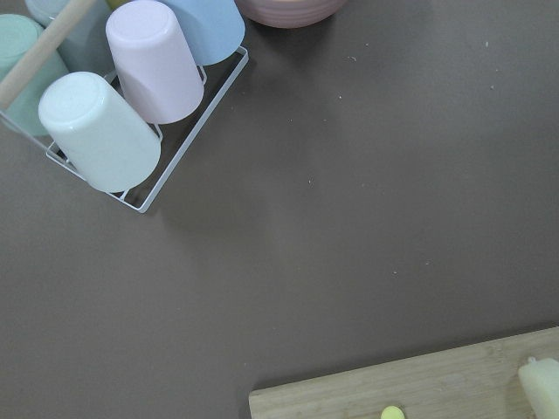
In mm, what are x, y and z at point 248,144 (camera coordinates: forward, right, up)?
(468, -36, 78)

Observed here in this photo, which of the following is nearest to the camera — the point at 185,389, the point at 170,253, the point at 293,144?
the point at 185,389

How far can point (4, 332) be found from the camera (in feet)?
1.377

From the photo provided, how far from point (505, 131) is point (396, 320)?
0.253 m

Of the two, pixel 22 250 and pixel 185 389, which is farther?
pixel 22 250

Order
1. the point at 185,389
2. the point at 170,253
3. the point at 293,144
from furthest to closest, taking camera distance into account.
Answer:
the point at 293,144 > the point at 170,253 > the point at 185,389

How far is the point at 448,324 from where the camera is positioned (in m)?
0.416

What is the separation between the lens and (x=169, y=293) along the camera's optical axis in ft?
1.402

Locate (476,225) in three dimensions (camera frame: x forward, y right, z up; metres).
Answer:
(0.441, 0.213, -0.015)

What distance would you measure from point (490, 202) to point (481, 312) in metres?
0.119

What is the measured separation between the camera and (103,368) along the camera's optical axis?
40.9cm

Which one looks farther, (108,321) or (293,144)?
(293,144)

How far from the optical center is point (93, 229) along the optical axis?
44.5cm

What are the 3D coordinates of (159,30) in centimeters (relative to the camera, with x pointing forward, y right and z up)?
(32.0, -9.5, 14.3)

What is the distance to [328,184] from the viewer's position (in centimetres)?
45.5

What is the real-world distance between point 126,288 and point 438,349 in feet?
1.075

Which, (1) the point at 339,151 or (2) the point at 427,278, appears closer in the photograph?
(2) the point at 427,278

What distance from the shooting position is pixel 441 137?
0.467 m

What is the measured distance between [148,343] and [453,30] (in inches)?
20.03

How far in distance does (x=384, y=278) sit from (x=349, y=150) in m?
0.148

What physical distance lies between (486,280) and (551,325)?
0.250ft

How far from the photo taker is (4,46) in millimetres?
318

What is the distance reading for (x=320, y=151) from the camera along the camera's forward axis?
1.524 ft
